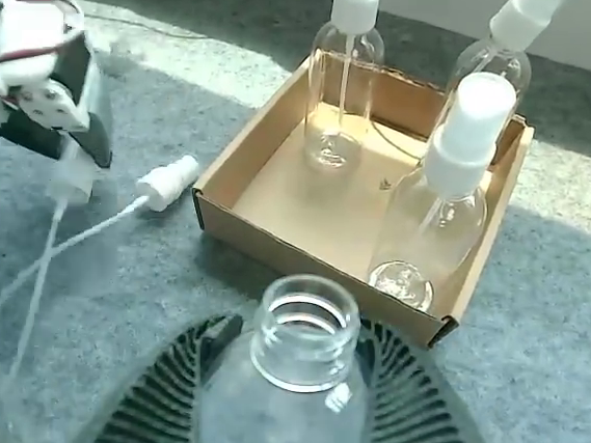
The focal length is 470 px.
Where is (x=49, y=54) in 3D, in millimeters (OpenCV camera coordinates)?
(-95, -64, 186)

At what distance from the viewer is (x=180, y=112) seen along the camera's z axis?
34.5 centimetres

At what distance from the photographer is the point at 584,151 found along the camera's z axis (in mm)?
334

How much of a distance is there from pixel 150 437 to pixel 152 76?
333 mm

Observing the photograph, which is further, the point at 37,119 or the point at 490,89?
the point at 37,119

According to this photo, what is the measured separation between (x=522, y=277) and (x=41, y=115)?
265 mm

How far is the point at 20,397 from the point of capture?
23.0 centimetres

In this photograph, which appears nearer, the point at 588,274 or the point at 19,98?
the point at 19,98

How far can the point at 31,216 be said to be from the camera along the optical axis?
11.42 inches

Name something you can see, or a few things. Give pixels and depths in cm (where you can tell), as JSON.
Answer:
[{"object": "open bottle", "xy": [298, 406]}, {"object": "cardboard box", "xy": [279, 240], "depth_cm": 24.0}]

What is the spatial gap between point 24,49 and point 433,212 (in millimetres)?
167

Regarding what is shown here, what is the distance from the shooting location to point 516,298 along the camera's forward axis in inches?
10.49

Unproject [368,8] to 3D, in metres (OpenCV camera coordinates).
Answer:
(0.035, -0.102, 0.227)

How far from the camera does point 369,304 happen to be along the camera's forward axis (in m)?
0.240

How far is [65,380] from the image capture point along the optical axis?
23.6cm

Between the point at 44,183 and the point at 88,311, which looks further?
the point at 44,183

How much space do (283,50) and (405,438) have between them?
0.358 metres

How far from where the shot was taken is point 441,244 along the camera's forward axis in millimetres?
195
